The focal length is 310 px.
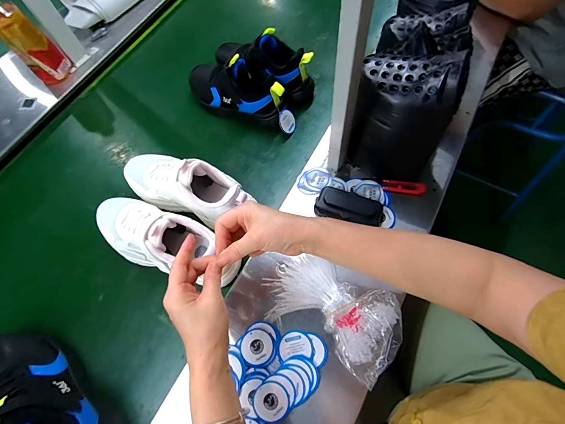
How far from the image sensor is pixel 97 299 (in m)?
0.519

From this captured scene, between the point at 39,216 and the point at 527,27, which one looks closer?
the point at 39,216

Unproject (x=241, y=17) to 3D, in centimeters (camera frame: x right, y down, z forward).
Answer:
(-10.9, -51.5, 81.2)

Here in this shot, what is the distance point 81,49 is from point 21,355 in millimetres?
645

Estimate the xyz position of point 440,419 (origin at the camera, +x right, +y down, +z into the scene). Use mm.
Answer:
(160, 211, 311)

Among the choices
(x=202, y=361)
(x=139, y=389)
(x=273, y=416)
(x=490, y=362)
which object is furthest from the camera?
(x=490, y=362)

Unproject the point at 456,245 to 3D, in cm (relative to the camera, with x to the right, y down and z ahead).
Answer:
(19.1, 3.7, 33.8)

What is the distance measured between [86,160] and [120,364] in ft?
1.330

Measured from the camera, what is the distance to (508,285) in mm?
300

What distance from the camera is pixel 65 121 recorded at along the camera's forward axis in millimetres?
686

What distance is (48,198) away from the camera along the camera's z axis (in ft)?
1.925

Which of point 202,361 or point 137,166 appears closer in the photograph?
point 202,361

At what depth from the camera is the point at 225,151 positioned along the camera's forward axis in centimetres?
62.8

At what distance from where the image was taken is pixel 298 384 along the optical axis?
40.8 centimetres

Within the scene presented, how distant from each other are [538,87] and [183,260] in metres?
0.985

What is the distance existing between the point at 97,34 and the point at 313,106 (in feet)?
1.888

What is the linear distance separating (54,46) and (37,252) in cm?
46.1

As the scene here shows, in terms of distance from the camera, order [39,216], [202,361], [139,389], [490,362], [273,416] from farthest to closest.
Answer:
[39,216] > [490,362] > [139,389] > [273,416] > [202,361]

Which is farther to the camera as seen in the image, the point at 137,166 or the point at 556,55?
the point at 556,55

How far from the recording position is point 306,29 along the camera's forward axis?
2.483ft

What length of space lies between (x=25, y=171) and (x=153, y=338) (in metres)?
0.440

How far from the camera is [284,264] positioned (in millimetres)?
491

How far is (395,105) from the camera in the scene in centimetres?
43.3
